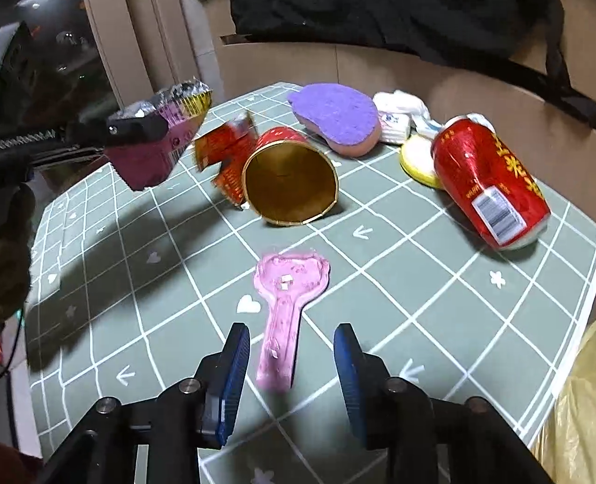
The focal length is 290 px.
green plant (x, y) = Green plant not visible
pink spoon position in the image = (286, 300)
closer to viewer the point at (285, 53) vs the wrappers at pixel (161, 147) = The wrappers at pixel (161, 147)
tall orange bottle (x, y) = Not found
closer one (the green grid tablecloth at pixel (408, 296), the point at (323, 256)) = The green grid tablecloth at pixel (408, 296)
